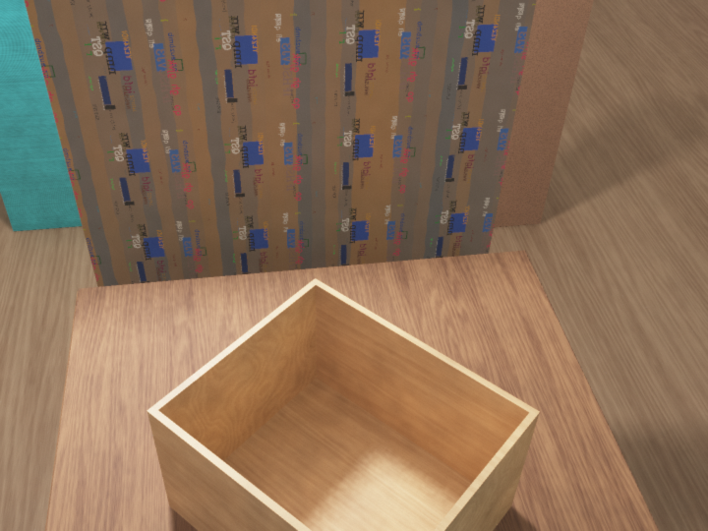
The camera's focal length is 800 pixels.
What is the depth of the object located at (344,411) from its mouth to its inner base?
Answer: 5.9 inches
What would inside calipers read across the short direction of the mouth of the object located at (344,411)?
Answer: 8.3 inches
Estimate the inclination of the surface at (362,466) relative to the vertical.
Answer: 90 deg
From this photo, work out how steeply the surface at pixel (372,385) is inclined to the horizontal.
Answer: 90 deg
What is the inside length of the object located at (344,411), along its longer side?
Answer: 10.0 inches
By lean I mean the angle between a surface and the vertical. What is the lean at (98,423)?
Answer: 90 deg
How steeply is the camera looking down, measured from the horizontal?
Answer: 42 deg
